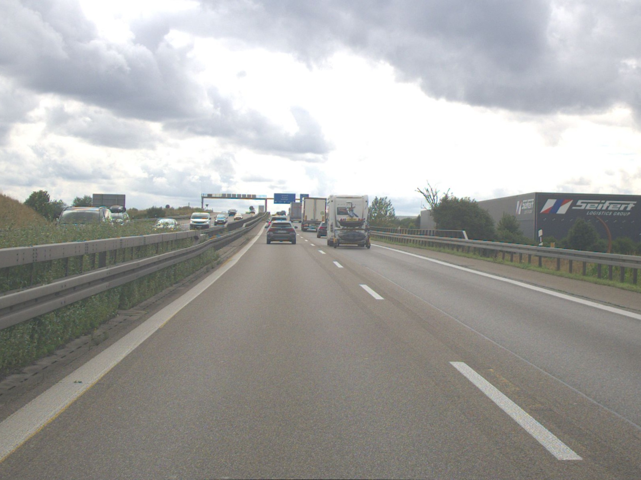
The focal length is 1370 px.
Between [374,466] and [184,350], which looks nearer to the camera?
[374,466]

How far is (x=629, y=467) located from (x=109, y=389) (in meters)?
5.29

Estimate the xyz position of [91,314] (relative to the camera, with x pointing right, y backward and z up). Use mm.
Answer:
(-2946, -17651, -958)

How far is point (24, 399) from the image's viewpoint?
11.6m

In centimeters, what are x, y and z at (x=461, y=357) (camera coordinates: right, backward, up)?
(159, -1549, -132)

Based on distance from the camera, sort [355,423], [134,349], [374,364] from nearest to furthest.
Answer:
1. [355,423]
2. [374,364]
3. [134,349]

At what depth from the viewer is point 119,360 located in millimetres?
14791

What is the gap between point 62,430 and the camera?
9.97m

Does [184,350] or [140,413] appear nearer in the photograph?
[140,413]

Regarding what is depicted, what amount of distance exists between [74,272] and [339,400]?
7633 millimetres

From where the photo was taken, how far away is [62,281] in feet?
52.3

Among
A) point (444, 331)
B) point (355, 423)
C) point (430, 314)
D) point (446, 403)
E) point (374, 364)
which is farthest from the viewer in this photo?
point (430, 314)

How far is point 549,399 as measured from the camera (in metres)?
12.0

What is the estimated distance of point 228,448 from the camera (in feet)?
30.0

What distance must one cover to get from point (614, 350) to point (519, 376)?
330cm

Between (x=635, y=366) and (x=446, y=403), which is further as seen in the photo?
(x=635, y=366)

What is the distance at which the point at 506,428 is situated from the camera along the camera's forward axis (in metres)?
10.2

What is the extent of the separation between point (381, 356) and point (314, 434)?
575 cm

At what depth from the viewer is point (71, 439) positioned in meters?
9.46

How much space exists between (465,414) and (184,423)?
7.27 ft

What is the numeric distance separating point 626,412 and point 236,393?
339 centimetres

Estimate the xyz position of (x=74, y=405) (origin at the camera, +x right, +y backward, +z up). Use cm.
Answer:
(-200, -1115, -134)

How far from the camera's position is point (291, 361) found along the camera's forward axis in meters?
15.0
